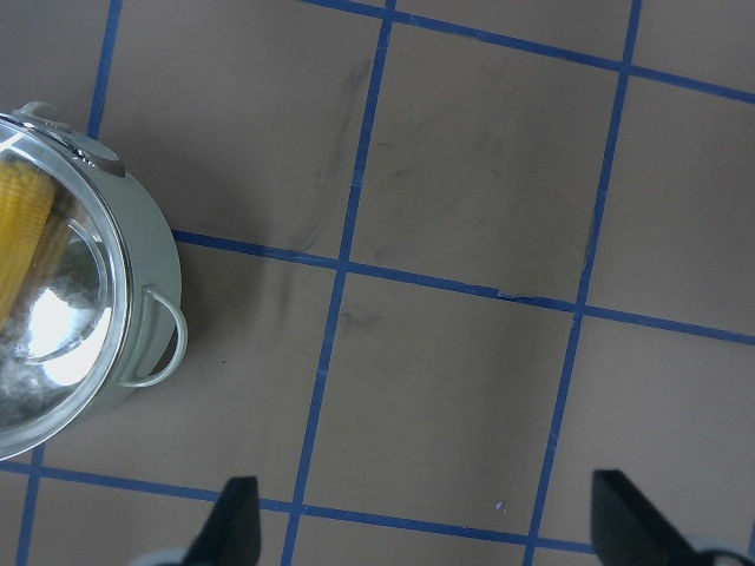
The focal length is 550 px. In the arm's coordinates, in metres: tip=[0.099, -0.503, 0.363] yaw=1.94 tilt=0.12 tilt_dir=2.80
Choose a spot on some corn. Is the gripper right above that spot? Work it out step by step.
Corn: at (27, 189)
Spot straight below the gripper: (364, 343)
Gap right in the image ≈ -0.254 m
Gap up in the image ≈ 0.131 m
Image right, in the arm's axes = (cos(yaw), sin(yaw)) = (cos(1.94), sin(1.94)) = (-0.361, 0.933)
Image up, in the arm's axes = (-sin(yaw), cos(yaw)) = (-0.933, -0.361)
Move = gap right × image right + gap up × image up = -0.254 × (-0.361, 0.933) + 0.131 × (-0.933, -0.361) = (-0.031, -0.284) m
Target = tip + move = (0.099, -0.503) + (-0.031, -0.284) = (0.068, -0.787) m
Length of the move = √((-0.031)² + (-0.284)²) = 0.286 m
Lined up (within 0.02 m)? 0.286 ≥ 0.02, so no
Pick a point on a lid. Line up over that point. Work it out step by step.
Lid: at (64, 282)
Spot straight below the gripper: (364, 343)
Gap right in the image ≈ -0.253 m
Gap up in the image ≈ 0.062 m
Image right, in the arm's axes = (cos(yaw), sin(yaw)) = (cos(1.94), sin(1.94)) = (-0.361, 0.933)
Image up, in the arm's axes = (-sin(yaw), cos(yaw)) = (-0.933, -0.361)
Move = gap right × image right + gap up × image up = -0.253 × (-0.361, 0.933) + 0.062 × (-0.933, -0.361) = (0.033, -0.258) m
Target = tip + move = (0.099, -0.503) + (0.033, -0.258) = (0.132, -0.761) m
Length of the move = √(0.033² + (-0.258)²) = 0.260 m
Already lined up (within 0.02 m)? 0.260 ≥ 0.02, so no
